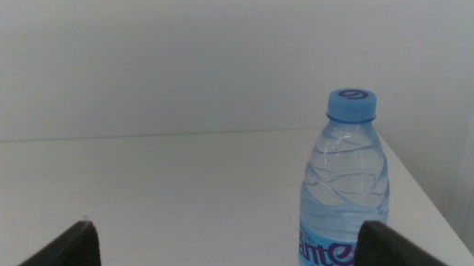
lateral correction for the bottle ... Right.
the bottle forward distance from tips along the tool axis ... 160 mm.
